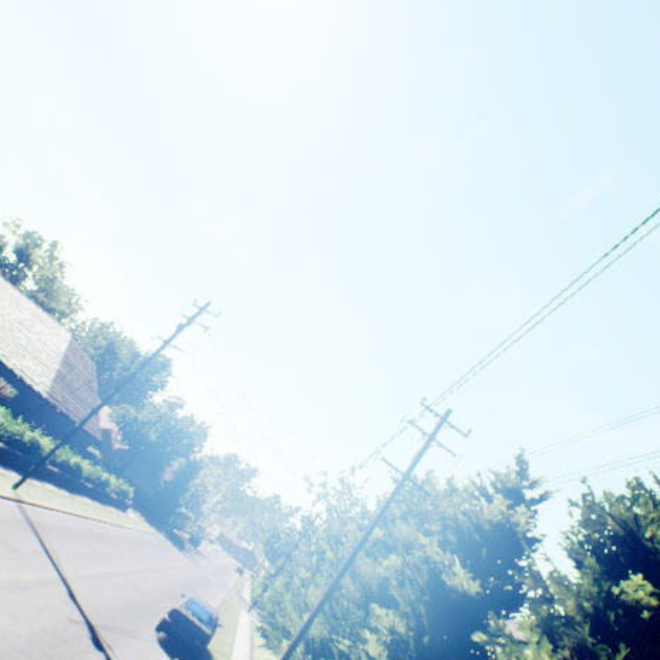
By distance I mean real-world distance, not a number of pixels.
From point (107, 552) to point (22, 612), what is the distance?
1268 cm

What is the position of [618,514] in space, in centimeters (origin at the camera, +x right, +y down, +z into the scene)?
(445, 289, 692)

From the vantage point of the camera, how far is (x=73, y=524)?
20.9 m

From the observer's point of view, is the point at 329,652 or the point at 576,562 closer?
the point at 576,562

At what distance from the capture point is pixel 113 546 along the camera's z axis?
22872 mm

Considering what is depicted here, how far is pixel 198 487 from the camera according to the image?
225 feet

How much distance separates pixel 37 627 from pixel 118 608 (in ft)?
20.1

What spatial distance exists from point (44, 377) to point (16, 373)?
1.51m

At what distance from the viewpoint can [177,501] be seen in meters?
60.9

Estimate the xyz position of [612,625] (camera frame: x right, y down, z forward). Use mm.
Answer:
(3694, 3891, 5701)

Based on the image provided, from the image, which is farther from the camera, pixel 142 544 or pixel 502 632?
pixel 142 544

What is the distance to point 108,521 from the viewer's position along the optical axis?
28366mm

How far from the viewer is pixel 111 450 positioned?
6722cm

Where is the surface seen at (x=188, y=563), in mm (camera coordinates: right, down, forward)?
(-13495, 22436, 40871)

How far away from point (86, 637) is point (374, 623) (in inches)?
292

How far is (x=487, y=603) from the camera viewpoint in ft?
34.0

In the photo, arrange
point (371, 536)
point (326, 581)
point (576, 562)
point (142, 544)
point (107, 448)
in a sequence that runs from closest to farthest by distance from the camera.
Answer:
point (576, 562), point (326, 581), point (371, 536), point (142, 544), point (107, 448)

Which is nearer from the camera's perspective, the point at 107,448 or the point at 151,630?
the point at 151,630

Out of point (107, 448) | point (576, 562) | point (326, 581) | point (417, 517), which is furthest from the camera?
point (107, 448)

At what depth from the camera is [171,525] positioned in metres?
63.9

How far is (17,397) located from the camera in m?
25.7

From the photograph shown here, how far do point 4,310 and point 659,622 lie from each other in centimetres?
3695

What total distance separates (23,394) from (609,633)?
96.7ft
